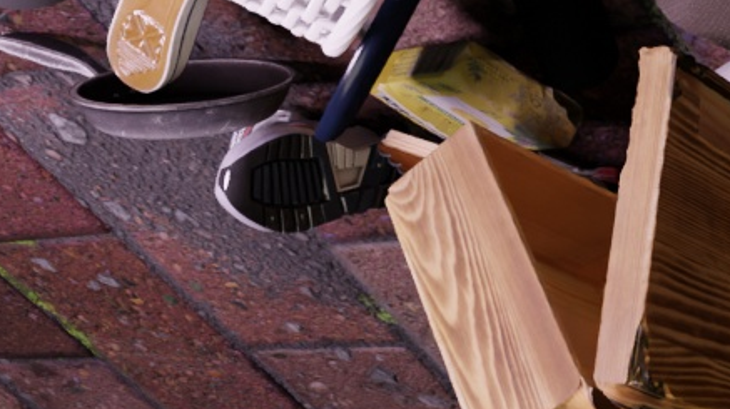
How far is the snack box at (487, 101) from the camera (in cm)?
121.7
